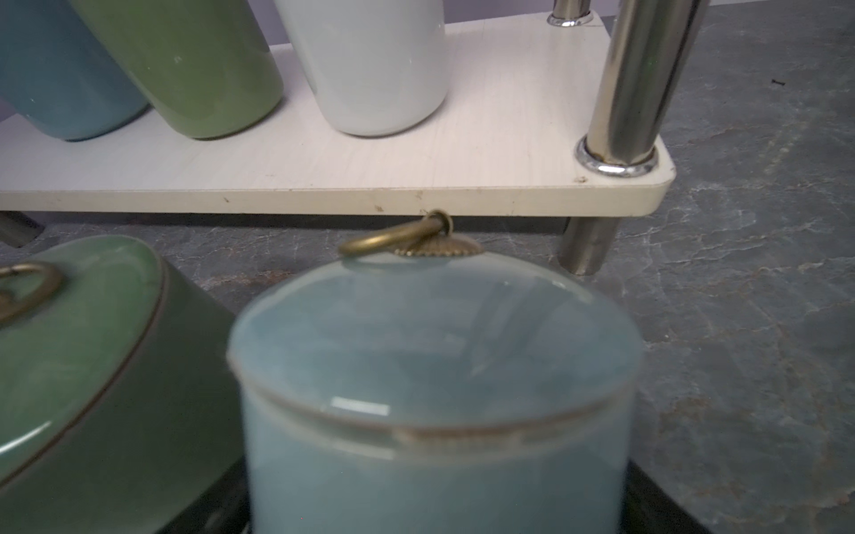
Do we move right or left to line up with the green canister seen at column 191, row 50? Left for the green canister seen at column 191, row 50.
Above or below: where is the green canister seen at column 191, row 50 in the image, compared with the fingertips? The green canister seen at column 191, row 50 appears above the fingertips in the image.
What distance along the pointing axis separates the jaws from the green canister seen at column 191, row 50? 11.7 centimeters ahead.
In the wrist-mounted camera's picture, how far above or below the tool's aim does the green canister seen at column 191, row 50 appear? It's 10.9 centimeters up.
